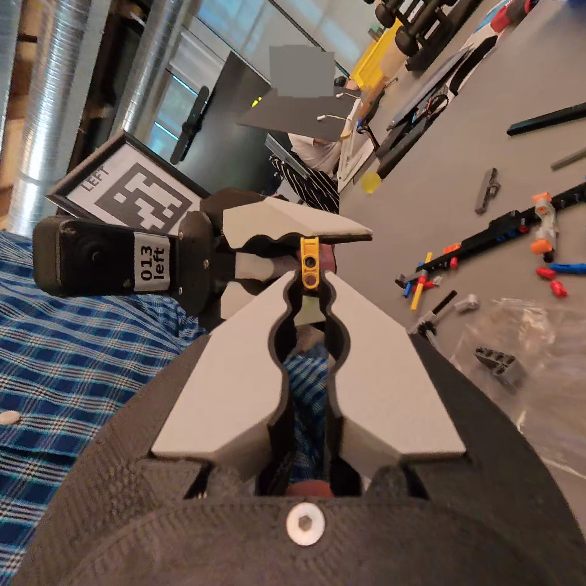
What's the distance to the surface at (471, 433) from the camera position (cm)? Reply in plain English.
The surface at (471, 433) lies at roughly 6.4 cm from the camera.
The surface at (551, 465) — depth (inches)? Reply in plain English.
Relative to the camera, the surface at (551, 465) sits at a depth of 5.2 in.
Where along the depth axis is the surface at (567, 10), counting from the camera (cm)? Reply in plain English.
The depth of the surface at (567, 10) is 36.5 cm.
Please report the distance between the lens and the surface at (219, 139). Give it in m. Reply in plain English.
From the viewpoint of this photo, the surface at (219, 139) is 3.660 m away.
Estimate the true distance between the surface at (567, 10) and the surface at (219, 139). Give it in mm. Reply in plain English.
Measured in 3D, the distance from the surface at (567, 10) to the surface at (219, 139) is 3738 mm.
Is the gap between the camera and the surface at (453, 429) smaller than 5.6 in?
Yes
